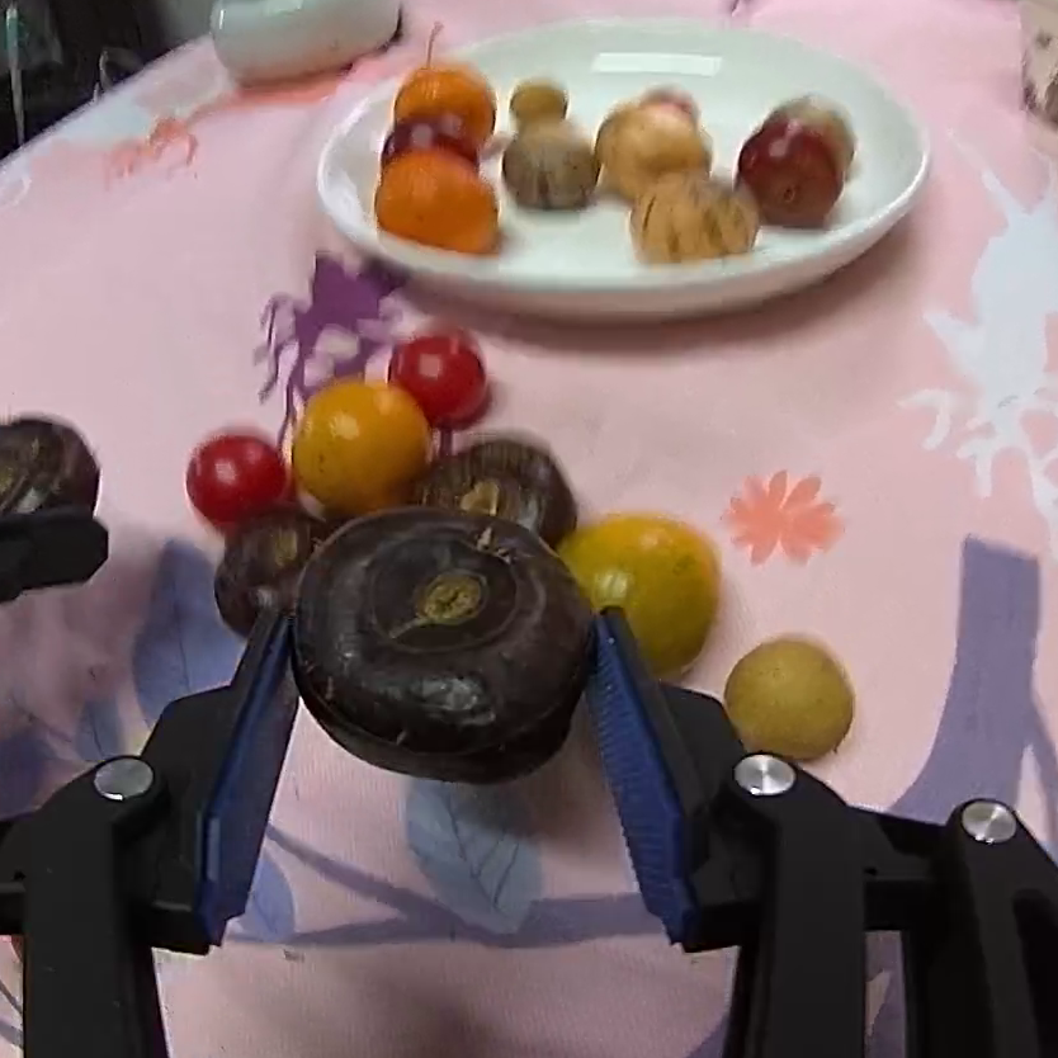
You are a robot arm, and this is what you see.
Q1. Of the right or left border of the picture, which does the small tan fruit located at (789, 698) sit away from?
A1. Left.

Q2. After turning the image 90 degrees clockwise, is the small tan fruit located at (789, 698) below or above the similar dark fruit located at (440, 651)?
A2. Below.

